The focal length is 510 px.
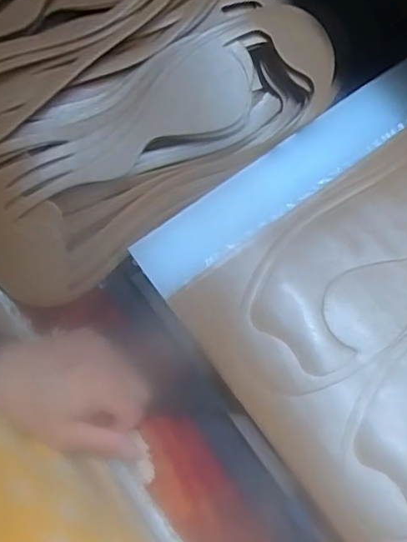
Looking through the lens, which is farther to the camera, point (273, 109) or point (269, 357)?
point (273, 109)

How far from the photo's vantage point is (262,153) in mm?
388

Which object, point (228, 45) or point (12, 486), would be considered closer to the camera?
point (12, 486)

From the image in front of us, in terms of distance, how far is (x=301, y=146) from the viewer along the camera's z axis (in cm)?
37.8

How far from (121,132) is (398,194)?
0.685 feet

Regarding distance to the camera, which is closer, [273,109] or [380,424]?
[380,424]

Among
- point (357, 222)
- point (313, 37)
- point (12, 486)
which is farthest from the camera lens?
point (313, 37)

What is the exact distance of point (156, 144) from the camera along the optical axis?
409 millimetres

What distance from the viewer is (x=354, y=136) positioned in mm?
375

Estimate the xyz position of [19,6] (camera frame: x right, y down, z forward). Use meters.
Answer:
(-0.139, -0.205, 0.439)

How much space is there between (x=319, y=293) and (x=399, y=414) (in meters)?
0.095

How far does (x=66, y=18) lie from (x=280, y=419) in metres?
0.350

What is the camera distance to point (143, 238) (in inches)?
14.66

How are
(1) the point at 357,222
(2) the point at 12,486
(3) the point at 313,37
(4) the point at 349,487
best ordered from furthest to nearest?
(3) the point at 313,37 > (1) the point at 357,222 > (4) the point at 349,487 > (2) the point at 12,486

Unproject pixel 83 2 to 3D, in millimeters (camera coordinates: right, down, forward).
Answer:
(-89, -207, 429)

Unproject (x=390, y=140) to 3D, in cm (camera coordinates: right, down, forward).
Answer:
(14.1, -9.6, 37.3)

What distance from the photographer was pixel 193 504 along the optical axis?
0.368m

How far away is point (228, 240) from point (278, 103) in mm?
142

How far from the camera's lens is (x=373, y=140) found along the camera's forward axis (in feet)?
1.226

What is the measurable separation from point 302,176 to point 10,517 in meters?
0.275

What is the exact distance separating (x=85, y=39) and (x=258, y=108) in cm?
14.2

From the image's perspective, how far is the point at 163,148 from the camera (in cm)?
41.6

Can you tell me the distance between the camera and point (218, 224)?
0.363 m
